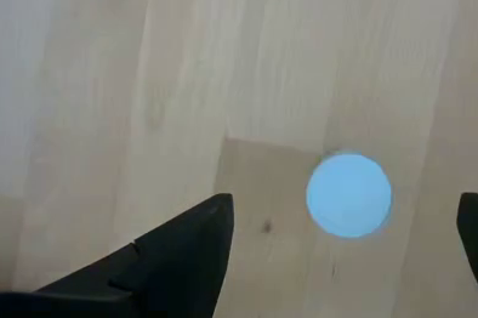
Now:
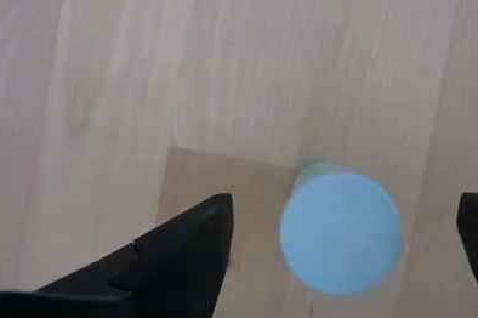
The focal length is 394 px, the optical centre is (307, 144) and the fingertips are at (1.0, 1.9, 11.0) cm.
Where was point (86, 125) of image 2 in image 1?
[162, 121]
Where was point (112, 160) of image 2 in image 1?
[180, 149]
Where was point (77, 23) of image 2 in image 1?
[154, 42]
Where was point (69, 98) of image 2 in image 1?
[148, 101]
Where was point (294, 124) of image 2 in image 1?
[320, 118]
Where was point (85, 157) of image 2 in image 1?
[160, 146]
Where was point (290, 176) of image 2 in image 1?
[316, 160]
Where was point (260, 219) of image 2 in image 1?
[292, 193]
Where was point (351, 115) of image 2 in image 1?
[366, 109]
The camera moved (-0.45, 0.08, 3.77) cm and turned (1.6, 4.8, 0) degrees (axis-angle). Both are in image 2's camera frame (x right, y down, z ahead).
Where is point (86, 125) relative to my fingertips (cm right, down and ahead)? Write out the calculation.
Same point in image 1: (162, 121)
Lens distortion: small
With the camera's turn undone = (162, 121) rotated by (-1.6, -4.8, 0) degrees = (123, 131)
Parallax in x = 123 − 86 = 37 px
Pixels from centre = 123 − 307 = -184 px
Depth = (focal length × move right − pixels from centre × move ahead) ÷ parallax = (394 × (-0.45) − (-184) × 3.77) ÷ 37 = (-177.3 − (-693.68)) ÷ 37 = 516.38 ÷ 37 = 14.0 cm
Right of the camera = (x − centre x) × depth ÷ focal length = (86 − 307) × 14.0 ÷ 394 = -7.9 cm
Down from the camera = (y − centre y) × depth ÷ focal length = (125 − 144) × 14.0 ÷ 394 = -0.7 cm
From the fingertips = (right, down, depth) − fingertips = (-7.9, -0.7, 14.0) − (1.0, 1.9, 11.0) = (-8.9, -2.6, 3.0) cm
Between the fingers? no
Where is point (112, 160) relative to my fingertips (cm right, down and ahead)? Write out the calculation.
Same point in image 1: (180, 149)
Lens distortion: small
With the camera's turn undone = (180, 149) rotated by (-1.6, -4.8, 0) degrees = (142, 160)
Parallax in x = 142 − 112 = 30 px
Pixels from centre = 142 − 307 = -165 px
Depth = (focal length × move right − pixels from centre × move ahead) ÷ parallax = (394 × (-0.45) − (-165) × 3.77) ÷ 30 = (-177.3 − (-622.05)) ÷ 30 = 444.75 ÷ 30 = 14.8 cm
Right of the camera = (x − centre x) × depth ÷ focal length = (112 − 307) × 14.8 ÷ 394 = -7.3 cm
Down from the camera = (y − centre y) × depth ÷ focal length = (160 − 144) × 14.8 ÷ 394 = 0.6 cm
From the fingertips = (right, down, depth) − fingertips = (-7.3, 0.6, 14.8) − (1.0, 1.9, 11.0) = (-8.3, -1.3, 3.8) cm
Between the fingers? no
